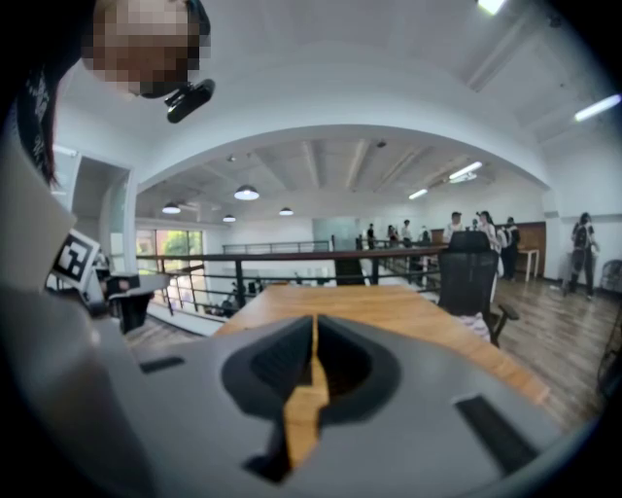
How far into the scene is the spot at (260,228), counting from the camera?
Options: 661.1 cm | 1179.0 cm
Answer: 661.1 cm
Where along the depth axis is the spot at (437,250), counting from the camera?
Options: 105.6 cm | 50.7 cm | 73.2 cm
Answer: 105.6 cm
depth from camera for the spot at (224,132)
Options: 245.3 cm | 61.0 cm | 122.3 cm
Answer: 122.3 cm
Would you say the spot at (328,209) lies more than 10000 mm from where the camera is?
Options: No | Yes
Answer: No
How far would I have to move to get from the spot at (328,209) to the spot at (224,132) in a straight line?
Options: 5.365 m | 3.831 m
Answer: 5.365 m
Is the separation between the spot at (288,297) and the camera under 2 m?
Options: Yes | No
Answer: Yes
